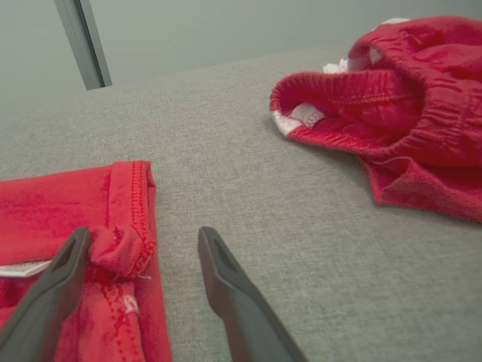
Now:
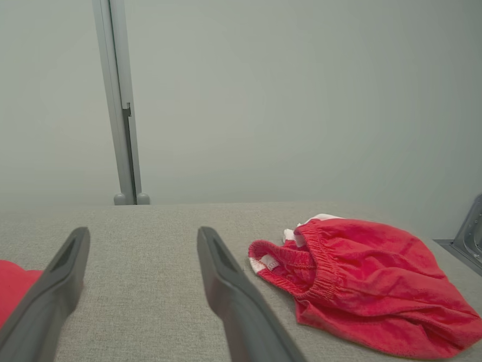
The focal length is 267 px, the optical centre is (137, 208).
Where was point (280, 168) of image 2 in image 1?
[291, 20]
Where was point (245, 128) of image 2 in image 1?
out of view
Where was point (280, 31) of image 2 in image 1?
out of view
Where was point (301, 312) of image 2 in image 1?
[386, 183]
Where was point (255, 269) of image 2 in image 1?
[285, 128]
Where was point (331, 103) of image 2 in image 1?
out of view
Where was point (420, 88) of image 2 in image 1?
out of view
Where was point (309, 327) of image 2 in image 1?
[399, 209]
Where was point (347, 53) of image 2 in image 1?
out of view
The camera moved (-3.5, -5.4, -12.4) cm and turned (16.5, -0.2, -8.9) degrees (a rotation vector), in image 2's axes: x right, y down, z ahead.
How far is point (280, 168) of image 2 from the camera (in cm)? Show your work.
In image 1: (291, 20)
Lens distortion: too large to triangulate
Depth ≈ 73.8 cm
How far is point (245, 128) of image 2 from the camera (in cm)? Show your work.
In image 1: out of view, so can't triangulate
Depth ≈ 70.2 cm
